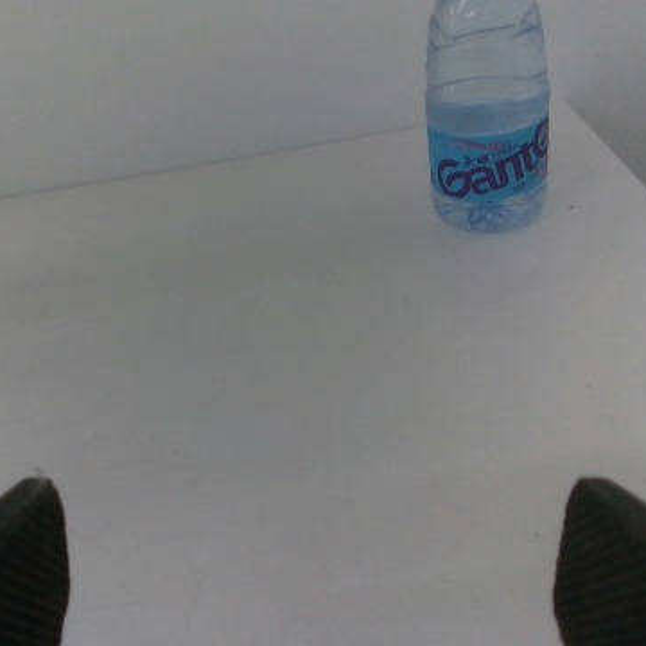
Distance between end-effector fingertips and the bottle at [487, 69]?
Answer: roughly 353 millimeters
